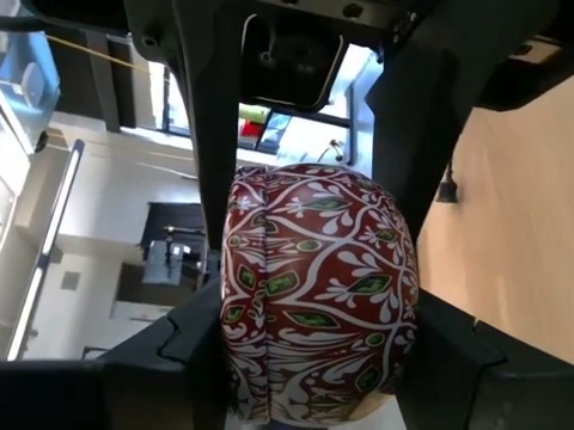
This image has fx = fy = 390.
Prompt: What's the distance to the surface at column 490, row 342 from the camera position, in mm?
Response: Approximately 66 mm.

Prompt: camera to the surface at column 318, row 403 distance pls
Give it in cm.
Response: Depth: 7.4 cm.

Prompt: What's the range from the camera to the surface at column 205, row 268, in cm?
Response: About 371.1 cm from the camera.

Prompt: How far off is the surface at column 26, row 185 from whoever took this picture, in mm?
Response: It's about 3758 mm away.

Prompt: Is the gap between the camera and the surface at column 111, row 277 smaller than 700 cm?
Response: Yes

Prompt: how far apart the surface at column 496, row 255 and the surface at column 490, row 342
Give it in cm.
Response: Close to 46.8 cm.

